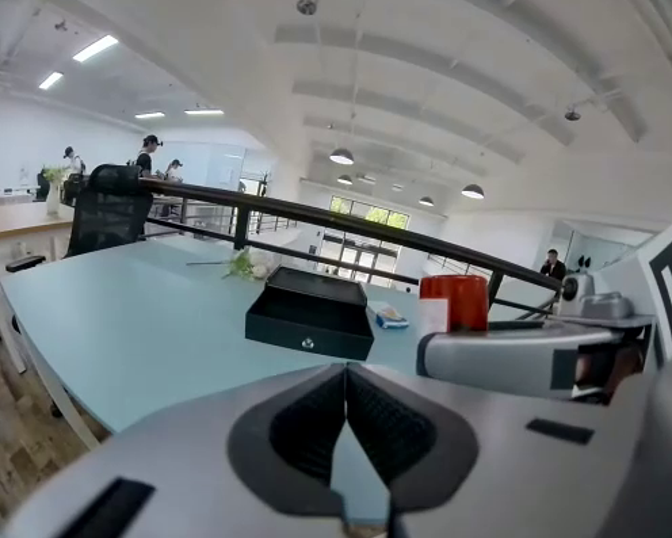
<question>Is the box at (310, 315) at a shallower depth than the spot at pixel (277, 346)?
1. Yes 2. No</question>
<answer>2.</answer>
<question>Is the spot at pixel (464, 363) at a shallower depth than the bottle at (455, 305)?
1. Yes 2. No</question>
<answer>1.</answer>
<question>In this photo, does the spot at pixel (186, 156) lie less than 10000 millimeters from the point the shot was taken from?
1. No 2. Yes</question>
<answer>2.</answer>
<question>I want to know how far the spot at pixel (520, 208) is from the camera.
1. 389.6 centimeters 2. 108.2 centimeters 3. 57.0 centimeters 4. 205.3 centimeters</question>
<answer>1.</answer>
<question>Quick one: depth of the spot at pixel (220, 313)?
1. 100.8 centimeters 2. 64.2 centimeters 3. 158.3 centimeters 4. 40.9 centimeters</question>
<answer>4.</answer>
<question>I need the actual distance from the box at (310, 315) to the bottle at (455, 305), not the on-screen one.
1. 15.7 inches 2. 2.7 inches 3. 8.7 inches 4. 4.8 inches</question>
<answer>1.</answer>
